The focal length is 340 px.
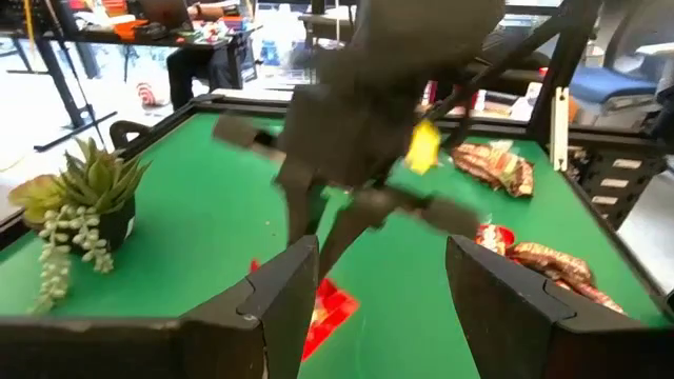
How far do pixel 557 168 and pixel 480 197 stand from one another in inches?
7.29

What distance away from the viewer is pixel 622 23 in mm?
2151

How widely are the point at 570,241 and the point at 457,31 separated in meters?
0.387

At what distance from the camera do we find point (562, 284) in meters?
0.346

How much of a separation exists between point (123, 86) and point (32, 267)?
3.541 metres

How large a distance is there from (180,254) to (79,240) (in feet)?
0.316

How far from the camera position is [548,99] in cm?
61.6

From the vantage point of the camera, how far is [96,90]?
3178 millimetres

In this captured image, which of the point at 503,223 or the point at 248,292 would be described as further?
the point at 503,223

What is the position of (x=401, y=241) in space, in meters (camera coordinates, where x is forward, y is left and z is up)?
(0.418, -0.076, -0.060)

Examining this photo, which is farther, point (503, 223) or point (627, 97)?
point (627, 97)

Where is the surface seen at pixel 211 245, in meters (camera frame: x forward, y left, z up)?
(0.402, 0.152, -0.063)

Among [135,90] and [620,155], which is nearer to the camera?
[620,155]

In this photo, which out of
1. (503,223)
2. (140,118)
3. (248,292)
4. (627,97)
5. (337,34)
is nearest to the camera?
(248,292)

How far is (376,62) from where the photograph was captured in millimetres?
159

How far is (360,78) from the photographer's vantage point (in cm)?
16.2

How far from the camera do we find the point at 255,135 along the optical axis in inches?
8.72

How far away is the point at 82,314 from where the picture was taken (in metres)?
0.320

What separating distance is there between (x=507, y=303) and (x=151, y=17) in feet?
7.828

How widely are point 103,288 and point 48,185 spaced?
4.83 inches

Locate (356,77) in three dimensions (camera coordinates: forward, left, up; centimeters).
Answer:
(16.3, -0.8, 5.5)

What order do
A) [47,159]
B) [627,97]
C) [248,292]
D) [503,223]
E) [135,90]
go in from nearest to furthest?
[248,292] → [503,223] → [627,97] → [47,159] → [135,90]

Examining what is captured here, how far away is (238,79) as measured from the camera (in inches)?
85.26
